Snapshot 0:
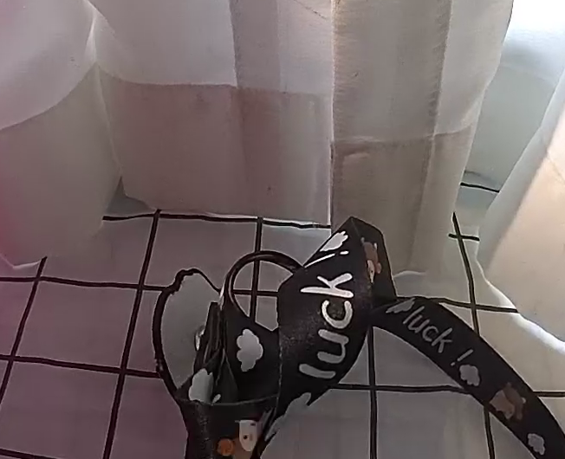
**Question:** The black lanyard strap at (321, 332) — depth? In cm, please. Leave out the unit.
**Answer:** 13.4

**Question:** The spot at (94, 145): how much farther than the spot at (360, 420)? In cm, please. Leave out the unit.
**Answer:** 5.7

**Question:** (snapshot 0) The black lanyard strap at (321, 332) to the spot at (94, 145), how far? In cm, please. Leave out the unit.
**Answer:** 15.6

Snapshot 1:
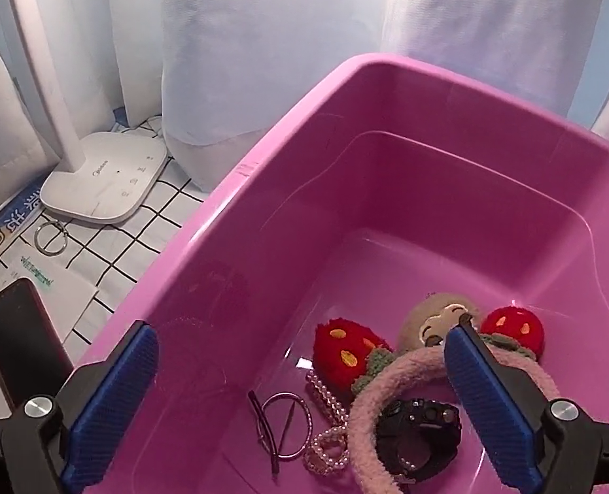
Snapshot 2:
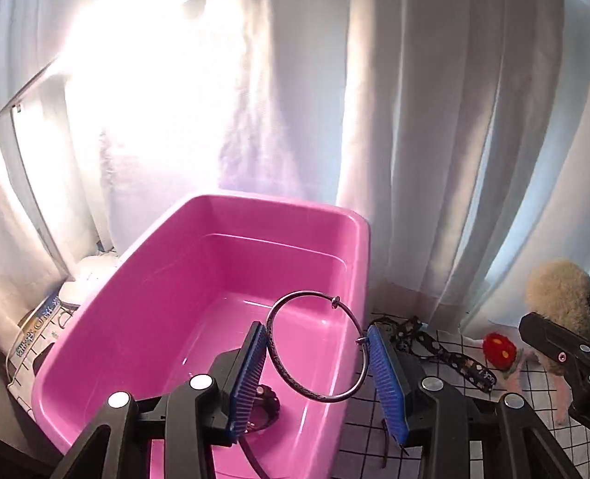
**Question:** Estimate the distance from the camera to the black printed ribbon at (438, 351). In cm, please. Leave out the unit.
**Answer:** 36.7

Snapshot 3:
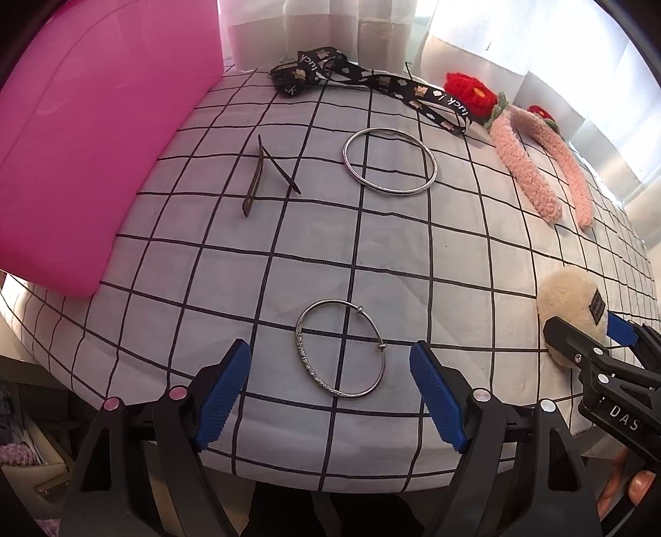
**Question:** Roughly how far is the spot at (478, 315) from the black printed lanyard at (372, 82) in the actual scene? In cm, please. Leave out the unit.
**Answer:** 23.8

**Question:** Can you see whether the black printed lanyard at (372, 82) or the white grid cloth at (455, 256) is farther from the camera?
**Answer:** black printed lanyard

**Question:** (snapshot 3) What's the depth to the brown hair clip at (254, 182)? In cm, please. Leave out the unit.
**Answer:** 15.9

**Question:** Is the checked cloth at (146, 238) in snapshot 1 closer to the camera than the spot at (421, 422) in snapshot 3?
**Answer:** No.

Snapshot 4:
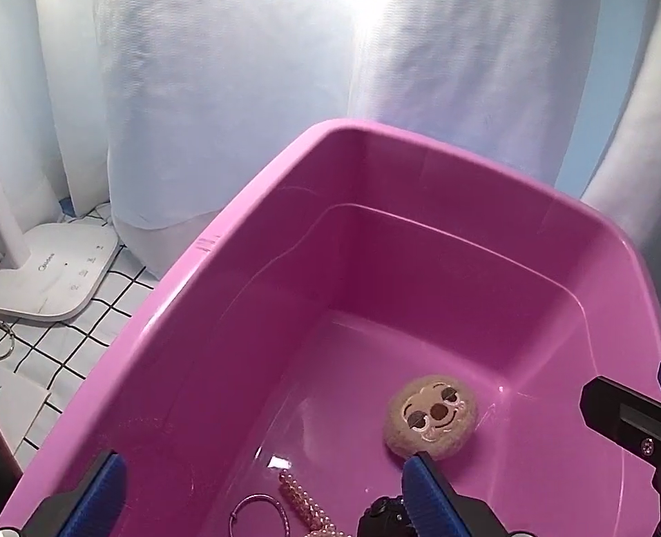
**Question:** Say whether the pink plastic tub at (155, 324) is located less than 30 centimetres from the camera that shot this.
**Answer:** Yes.

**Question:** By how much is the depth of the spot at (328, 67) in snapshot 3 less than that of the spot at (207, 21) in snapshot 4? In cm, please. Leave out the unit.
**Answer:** 4.5

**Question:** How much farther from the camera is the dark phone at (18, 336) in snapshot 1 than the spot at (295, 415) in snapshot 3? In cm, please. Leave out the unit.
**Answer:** 19.1

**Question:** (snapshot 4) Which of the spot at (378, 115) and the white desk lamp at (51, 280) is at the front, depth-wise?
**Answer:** spot at (378, 115)

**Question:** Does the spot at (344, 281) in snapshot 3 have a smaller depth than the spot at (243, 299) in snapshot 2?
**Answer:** Yes.

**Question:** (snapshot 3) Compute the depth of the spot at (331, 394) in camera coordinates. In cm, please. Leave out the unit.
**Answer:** 11.7

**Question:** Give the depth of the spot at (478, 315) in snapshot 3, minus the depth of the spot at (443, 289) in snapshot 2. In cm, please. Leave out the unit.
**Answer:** -22.4

